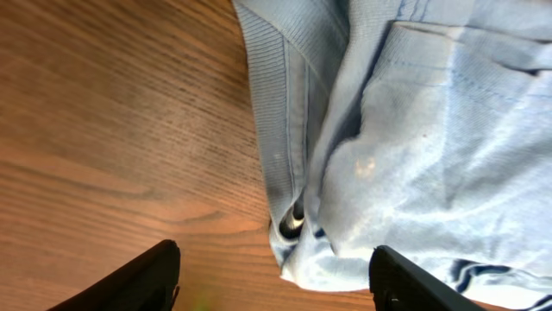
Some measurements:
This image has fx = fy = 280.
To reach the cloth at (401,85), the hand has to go right.
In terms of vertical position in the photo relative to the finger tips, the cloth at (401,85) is further up.
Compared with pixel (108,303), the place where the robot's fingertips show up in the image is higher.
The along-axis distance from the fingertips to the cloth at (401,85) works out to 3.4 centimeters.
